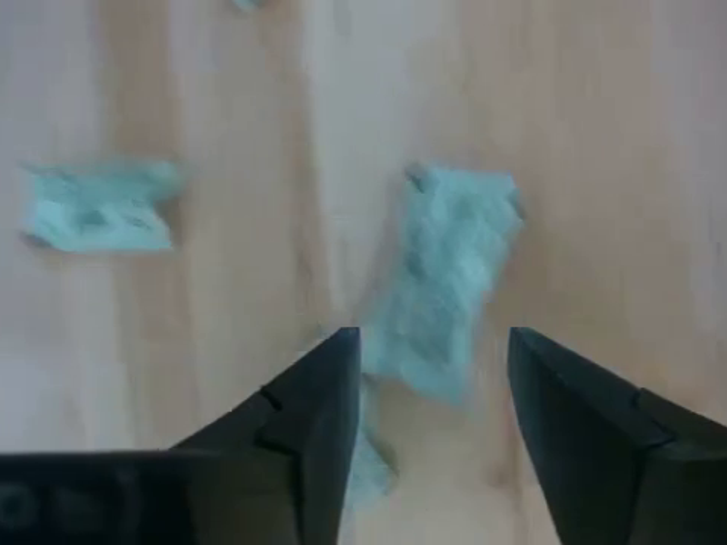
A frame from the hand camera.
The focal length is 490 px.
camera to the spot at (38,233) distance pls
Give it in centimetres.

About 17.8 centimetres from the camera.

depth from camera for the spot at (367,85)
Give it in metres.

Close to 0.142 metres.

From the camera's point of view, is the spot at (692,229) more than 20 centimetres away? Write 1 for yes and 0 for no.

0

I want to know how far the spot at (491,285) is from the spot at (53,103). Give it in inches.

6.4 inches or so.

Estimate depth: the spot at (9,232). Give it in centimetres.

Looks like 18.2 centimetres.

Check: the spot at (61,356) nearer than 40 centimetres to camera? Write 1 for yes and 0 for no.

1

